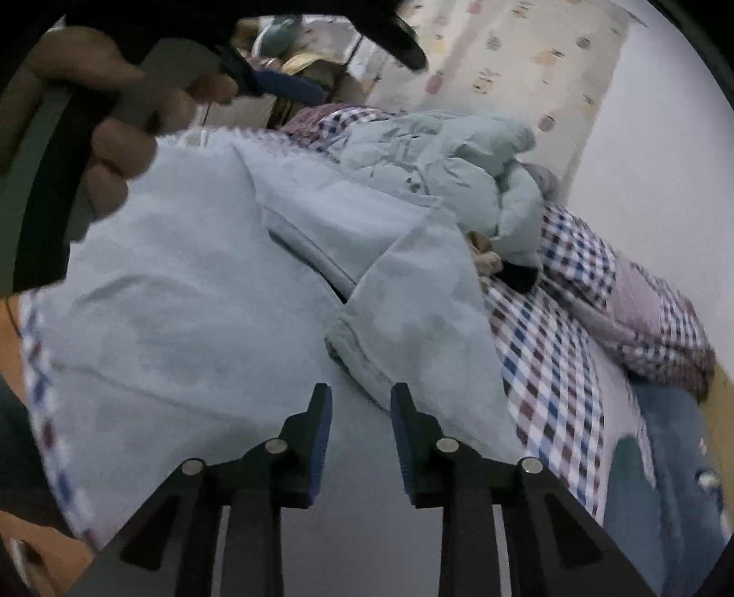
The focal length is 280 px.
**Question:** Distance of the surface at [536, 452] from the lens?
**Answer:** The camera is 250 mm from the surface at [536, 452].

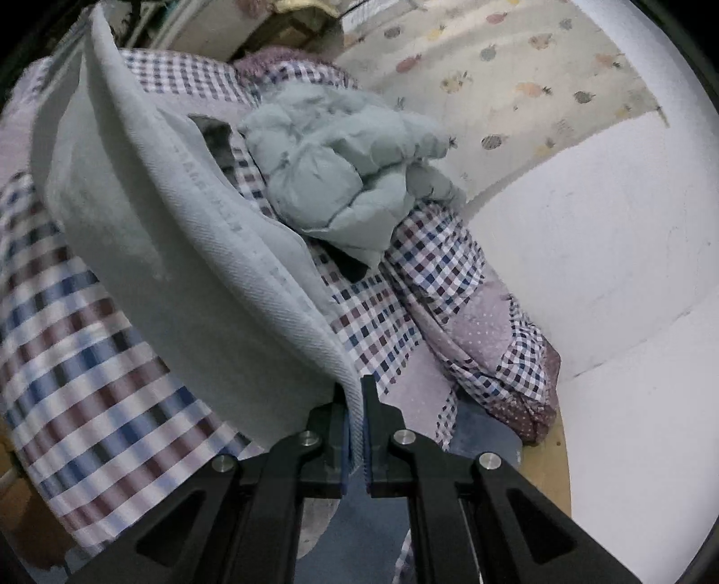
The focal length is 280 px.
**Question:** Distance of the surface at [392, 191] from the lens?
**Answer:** The camera is 574 mm from the surface at [392, 191].

